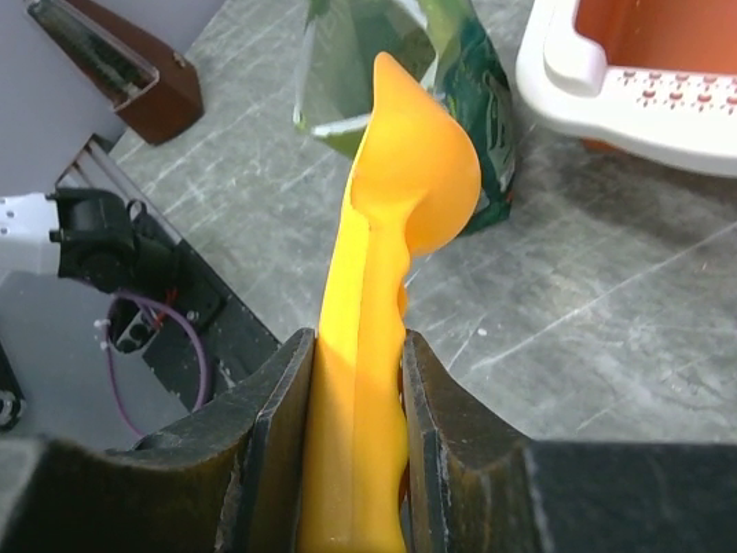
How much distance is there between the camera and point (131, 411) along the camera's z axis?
1.969ft

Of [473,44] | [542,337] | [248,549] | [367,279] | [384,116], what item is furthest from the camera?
[542,337]

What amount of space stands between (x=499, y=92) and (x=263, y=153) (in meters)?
0.303

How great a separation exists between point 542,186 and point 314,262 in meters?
0.235

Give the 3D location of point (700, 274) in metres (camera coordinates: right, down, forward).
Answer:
(0.249, -0.002, 0.398)

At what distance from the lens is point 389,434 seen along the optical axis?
11.3cm

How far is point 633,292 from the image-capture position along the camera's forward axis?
415 mm

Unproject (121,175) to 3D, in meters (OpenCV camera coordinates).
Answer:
(-0.337, -0.138, 0.739)

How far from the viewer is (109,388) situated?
625 millimetres

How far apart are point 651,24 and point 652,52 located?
1.18 inches

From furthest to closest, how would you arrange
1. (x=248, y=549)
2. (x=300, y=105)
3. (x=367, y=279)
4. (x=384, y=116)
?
(x=300, y=105) → (x=384, y=116) → (x=367, y=279) → (x=248, y=549)

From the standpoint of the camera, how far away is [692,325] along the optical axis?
391mm

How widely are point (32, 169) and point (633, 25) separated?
2.536ft

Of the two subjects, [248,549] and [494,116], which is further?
[494,116]

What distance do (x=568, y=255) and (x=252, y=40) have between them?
19.85 inches

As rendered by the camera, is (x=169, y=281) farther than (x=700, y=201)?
Yes

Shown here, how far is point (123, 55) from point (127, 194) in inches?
7.04

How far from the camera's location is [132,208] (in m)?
0.697

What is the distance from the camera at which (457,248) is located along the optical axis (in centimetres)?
49.1

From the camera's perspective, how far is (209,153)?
678mm

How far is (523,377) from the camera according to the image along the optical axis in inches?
17.06

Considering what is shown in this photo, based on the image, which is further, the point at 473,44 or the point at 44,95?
the point at 44,95

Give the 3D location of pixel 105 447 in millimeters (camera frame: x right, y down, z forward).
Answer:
(-292, 190, 602)
